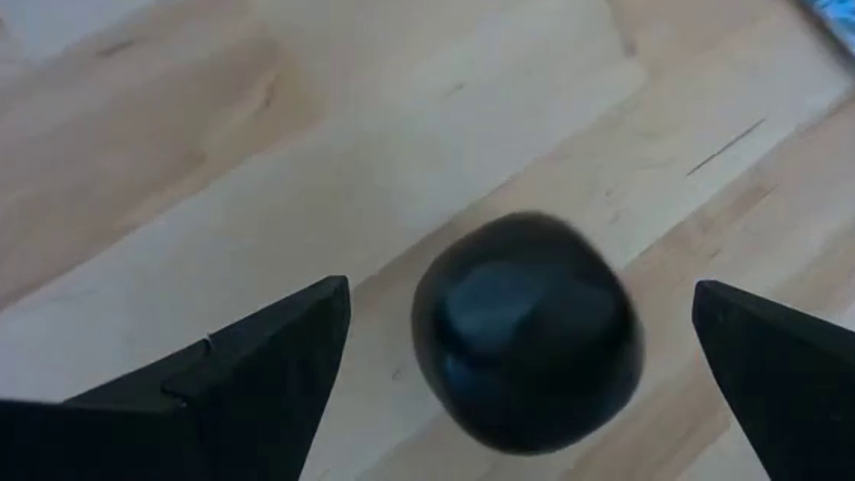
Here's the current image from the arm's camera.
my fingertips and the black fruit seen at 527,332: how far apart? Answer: ~0.9 cm.
